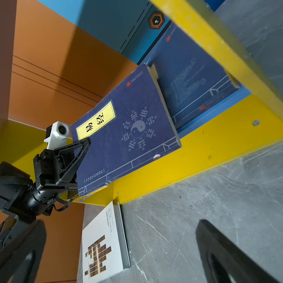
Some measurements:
range offset point (264, 47) behind point (112, 149) (mm) = 75
range offset point (70, 37) behind the navy book at pixel (134, 127) (mm) = 233
range offset point (19, 38) behind point (271, 195) (mm) = 186
range offset point (188, 148) behind point (26, 235) (mm) = 298
d(the navy book at pixel (134, 127), point (271, 195)) (mm) = 214
measured distance point (70, 37) to point (264, 47) (mm) = 485
